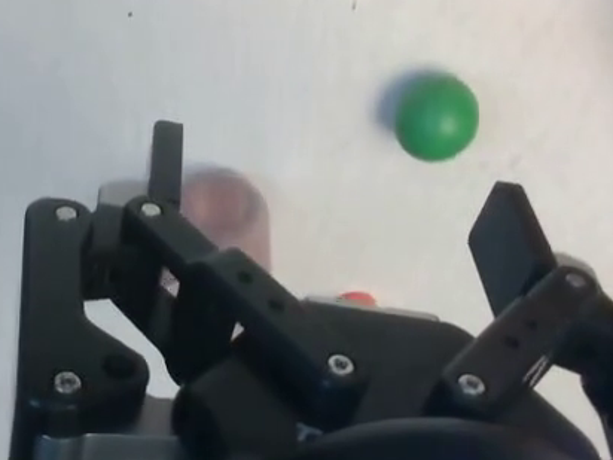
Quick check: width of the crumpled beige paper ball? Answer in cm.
not found
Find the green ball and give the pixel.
(x=436, y=115)
